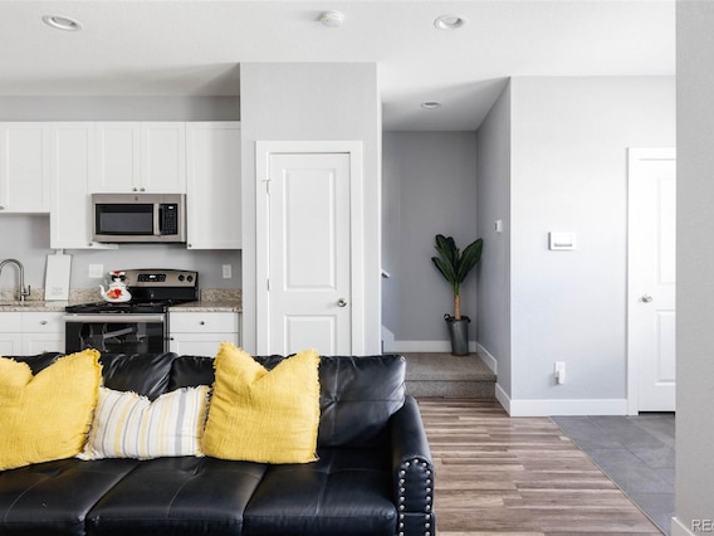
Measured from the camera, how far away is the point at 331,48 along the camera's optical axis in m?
3.18

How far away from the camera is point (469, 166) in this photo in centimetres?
521

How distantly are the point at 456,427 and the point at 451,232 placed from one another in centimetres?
243

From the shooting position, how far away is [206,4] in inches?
106

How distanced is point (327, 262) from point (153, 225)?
1520mm

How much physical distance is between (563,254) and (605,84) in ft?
4.53

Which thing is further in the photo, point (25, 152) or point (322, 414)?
point (25, 152)

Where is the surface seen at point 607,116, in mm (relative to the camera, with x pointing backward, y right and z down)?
(-3599, 1989, -1201)

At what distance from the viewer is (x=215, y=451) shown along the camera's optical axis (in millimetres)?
1858

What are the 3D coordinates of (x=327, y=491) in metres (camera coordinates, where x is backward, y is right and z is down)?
(-1.62, -0.10, 0.78)

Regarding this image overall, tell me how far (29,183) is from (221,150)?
5.36 feet

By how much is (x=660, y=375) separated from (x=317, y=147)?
3.26 m

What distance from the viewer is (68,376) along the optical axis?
1970 mm

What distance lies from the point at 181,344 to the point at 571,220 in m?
3.18

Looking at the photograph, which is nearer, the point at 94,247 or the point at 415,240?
the point at 94,247

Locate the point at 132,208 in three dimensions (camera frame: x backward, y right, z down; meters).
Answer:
(-3.86, -1.85, -0.49)

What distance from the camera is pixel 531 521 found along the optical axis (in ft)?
7.08

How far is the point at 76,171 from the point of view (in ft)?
12.8

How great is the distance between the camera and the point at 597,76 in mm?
3592

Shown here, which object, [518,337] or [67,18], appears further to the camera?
[518,337]

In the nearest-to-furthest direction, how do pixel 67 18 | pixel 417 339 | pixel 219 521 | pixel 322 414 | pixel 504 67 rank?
pixel 219 521 < pixel 322 414 < pixel 67 18 < pixel 504 67 < pixel 417 339

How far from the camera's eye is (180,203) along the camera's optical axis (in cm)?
383

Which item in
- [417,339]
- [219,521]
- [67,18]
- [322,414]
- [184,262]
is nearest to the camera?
[219,521]
